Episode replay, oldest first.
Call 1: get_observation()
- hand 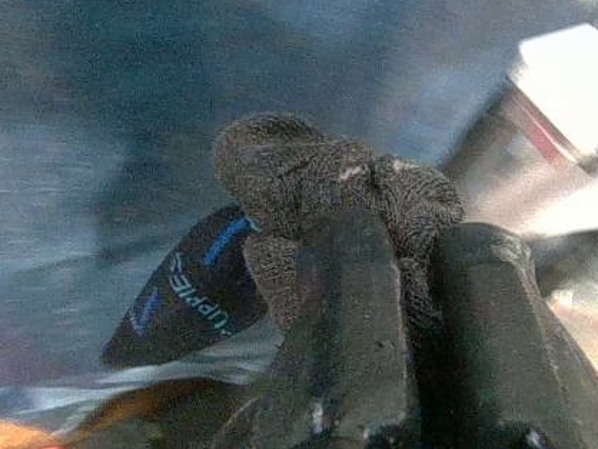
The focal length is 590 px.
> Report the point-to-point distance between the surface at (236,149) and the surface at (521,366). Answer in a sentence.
A straight line from the surface at (236,149) to the surface at (521,366) would be 3.1 inches long.
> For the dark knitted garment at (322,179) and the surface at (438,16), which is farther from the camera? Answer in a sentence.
Of the two, the dark knitted garment at (322,179) and the surface at (438,16), the farther is the surface at (438,16).
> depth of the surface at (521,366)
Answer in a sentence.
Along the camera's viewing axis, the surface at (521,366) is 2.4 inches out.
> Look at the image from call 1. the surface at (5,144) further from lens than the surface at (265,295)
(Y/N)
Y
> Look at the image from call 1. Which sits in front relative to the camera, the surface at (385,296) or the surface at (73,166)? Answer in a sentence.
When the surface at (385,296) and the surface at (73,166) are compared by distance to the camera, the closer is the surface at (385,296).
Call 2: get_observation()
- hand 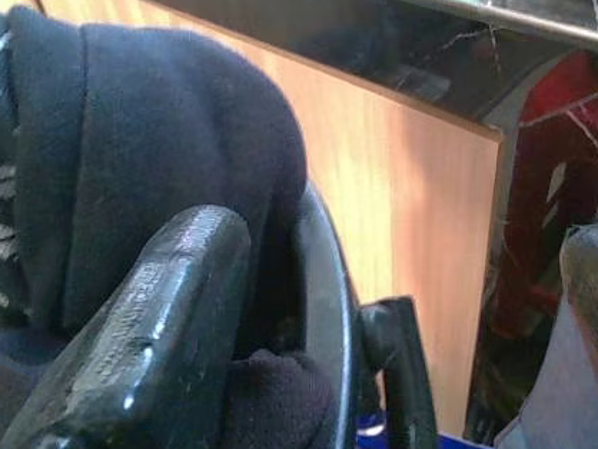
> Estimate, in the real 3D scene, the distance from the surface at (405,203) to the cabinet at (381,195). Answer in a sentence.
The straight-line distance between the surface at (405,203) and the cabinet at (381,195) is 1.4 inches.
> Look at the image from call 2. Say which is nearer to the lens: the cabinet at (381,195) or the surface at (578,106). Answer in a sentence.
Between the cabinet at (381,195) and the surface at (578,106), the one more in the foreground is the surface at (578,106).
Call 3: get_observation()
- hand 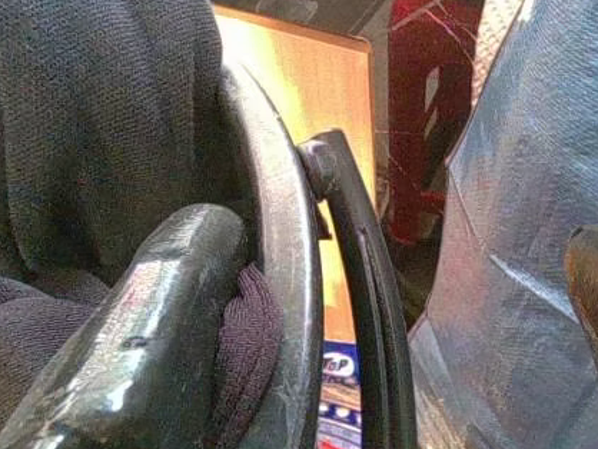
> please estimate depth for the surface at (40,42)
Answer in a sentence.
The image puts the surface at (40,42) at a depth of 4.6 inches.
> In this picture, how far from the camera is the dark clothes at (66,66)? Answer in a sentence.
The image puts the dark clothes at (66,66) at a depth of 4.8 inches.
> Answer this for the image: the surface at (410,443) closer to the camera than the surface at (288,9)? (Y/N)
Y
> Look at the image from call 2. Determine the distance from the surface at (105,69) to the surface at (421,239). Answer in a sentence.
distance from the surface at (105,69) to the surface at (421,239) is roughly 21.2 inches
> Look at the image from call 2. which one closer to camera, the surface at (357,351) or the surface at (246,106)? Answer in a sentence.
Weighing the surface at (357,351) against the surface at (246,106) for camera distance, the nearer is the surface at (357,351).
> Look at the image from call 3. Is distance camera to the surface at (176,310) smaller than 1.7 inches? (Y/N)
N
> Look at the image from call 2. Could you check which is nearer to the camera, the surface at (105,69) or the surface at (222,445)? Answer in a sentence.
Out of the surface at (105,69) and the surface at (222,445), closest to the camera is the surface at (222,445).
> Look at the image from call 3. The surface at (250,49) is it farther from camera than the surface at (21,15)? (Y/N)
Y
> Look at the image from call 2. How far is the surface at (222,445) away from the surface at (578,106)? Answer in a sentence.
Taking depth into account, the surface at (222,445) and the surface at (578,106) are 15.1 inches apart.
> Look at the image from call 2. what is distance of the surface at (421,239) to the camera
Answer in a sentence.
Measured from the camera, the surface at (421,239) is 24.7 inches away.
